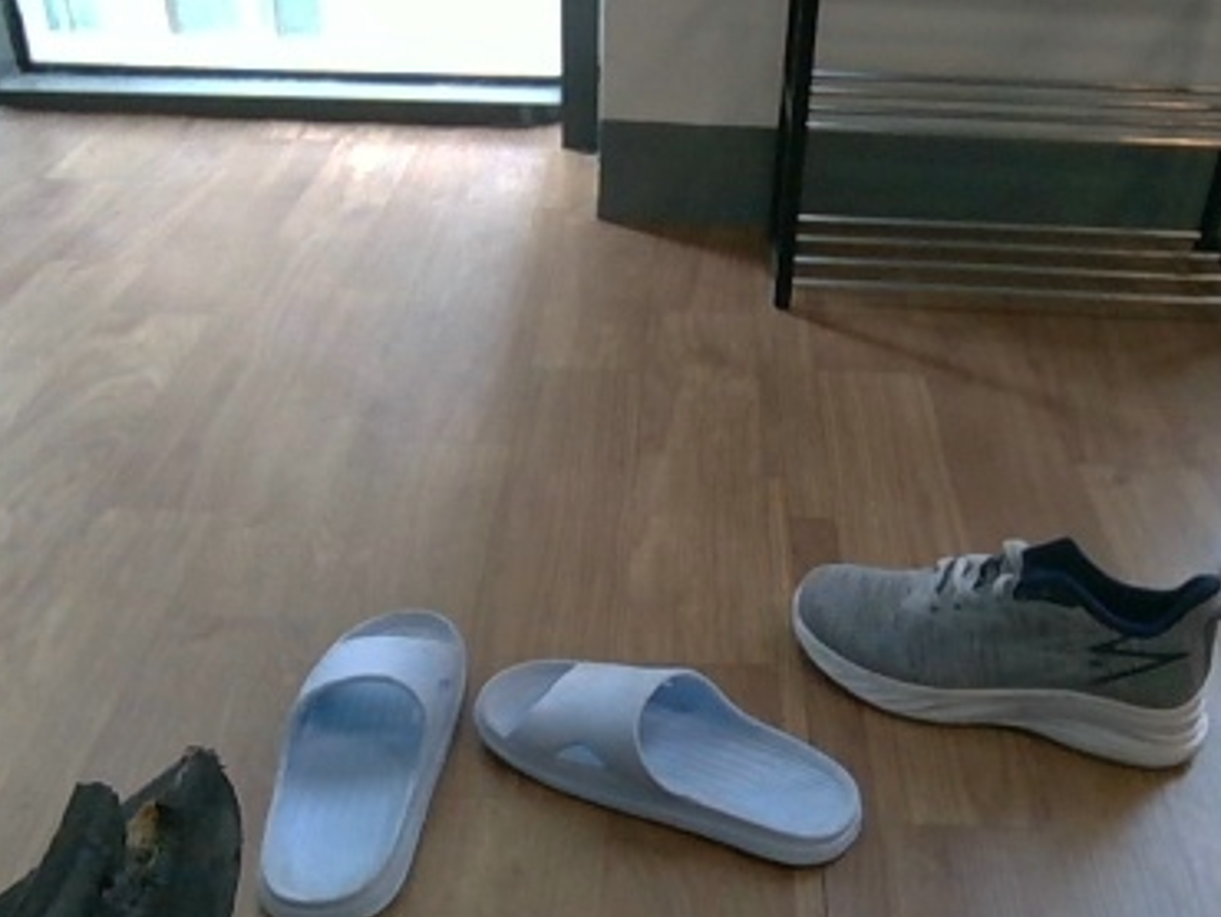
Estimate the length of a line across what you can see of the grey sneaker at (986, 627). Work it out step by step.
Physical size ≈ 25.4 cm
Endpoints: (800, 587), (1206, 675)
Size in the image = √((1206 − 800)² + (675 − 587)²) = 415 px
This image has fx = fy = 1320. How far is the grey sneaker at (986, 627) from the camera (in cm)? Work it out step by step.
Distance from the camera = focal length × physical size / size in the image = 1320 × 25.4 / 415 = 80.8 cm
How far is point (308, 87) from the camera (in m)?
1.896
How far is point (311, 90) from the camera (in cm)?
188.2
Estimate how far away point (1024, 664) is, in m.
0.797
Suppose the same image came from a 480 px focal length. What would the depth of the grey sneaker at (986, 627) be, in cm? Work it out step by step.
Distance from the camera = focal length × physical size / size in the image = 480 × 25.4 / 415 = 29.4 cm
